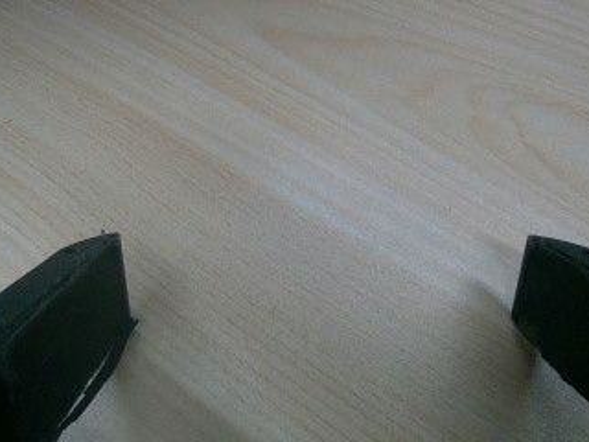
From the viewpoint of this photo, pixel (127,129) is 0.123 metres away.
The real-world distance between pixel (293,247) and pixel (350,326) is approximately 0.025 metres.
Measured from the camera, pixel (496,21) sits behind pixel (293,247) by 0.043 metres.
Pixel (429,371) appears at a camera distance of 0.093 metres.
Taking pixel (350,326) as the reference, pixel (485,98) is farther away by 0.034 metres.
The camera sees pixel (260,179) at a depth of 0.115 metres.
